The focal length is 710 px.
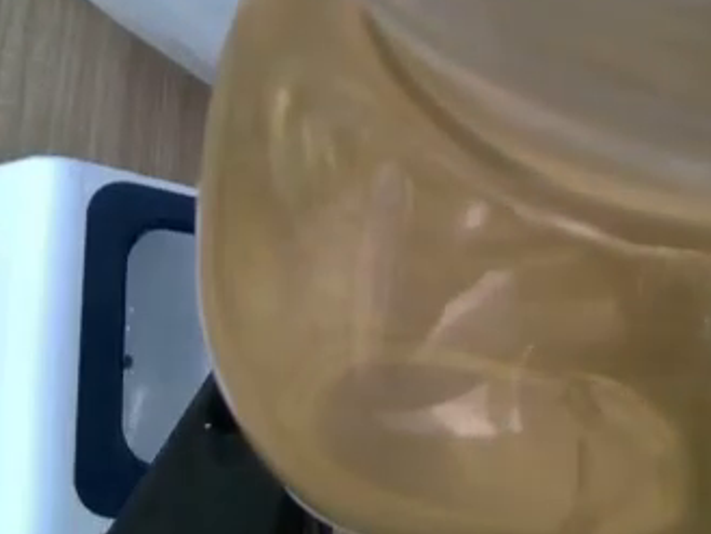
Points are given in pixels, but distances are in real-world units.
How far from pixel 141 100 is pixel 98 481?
163 millimetres

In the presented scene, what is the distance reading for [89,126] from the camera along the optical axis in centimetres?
26.9

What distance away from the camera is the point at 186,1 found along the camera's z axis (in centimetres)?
22.3

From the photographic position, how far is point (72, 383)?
0.588ft

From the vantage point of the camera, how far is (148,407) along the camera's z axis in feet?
0.63

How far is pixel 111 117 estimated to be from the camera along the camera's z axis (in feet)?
0.91

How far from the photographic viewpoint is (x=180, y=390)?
20.2 cm

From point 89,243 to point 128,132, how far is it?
10.6 cm

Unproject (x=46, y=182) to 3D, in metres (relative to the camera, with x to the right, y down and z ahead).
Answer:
(-0.075, -0.021, 0.190)

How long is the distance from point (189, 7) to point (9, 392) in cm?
12.2

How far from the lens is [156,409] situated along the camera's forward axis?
19.5 cm

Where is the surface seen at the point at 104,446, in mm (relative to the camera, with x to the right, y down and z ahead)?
(-59, 43, 182)

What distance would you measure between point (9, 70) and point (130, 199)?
0.09 m

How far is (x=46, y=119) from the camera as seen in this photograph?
0.842 feet

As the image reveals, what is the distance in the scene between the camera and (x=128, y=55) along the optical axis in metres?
0.29

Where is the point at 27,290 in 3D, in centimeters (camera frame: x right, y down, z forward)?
(-7.7, 0.5, 18.3)
